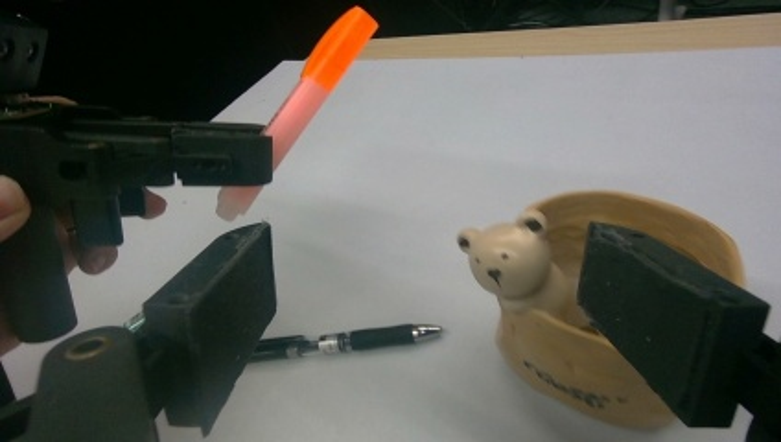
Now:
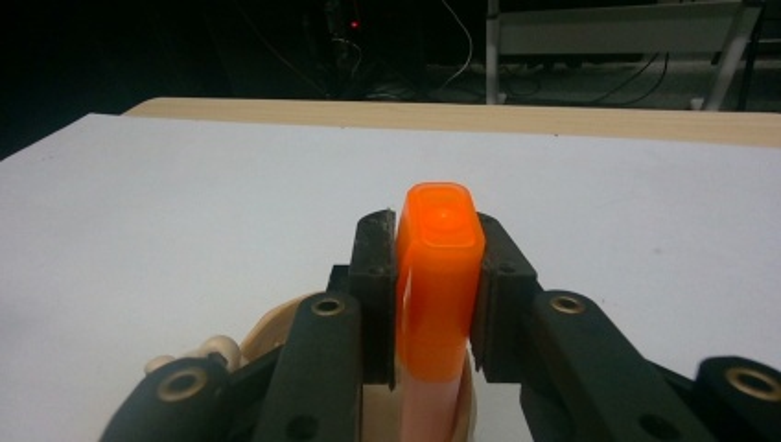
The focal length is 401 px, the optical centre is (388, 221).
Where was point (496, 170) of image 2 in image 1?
[711, 91]
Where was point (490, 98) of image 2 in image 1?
[665, 13]
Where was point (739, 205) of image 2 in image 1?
out of view
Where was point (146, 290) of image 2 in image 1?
[368, 203]
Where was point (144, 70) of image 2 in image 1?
[301, 19]
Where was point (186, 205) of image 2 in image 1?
[385, 135]
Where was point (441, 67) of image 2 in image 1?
out of view
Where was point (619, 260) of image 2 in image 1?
out of view
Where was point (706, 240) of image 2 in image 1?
out of view
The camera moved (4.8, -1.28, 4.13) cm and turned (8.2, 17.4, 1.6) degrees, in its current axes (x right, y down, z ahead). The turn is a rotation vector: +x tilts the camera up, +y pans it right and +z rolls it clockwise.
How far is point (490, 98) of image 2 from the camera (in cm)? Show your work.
Match in image 1: (665, 13)
Lens distortion: small
With the camera's turn undone = (665, 13) rotated by (-8.2, -17.4, -1.6) degrees = (499, 99)
Disparity in x = 499 - 490 = 9 px, too small to triangulate
Depth by eye ≈ 148.8 cm
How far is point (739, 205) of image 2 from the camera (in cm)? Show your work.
Match in image 1: out of view, so can't triangulate
Depth by eye ≈ 23.7 cm
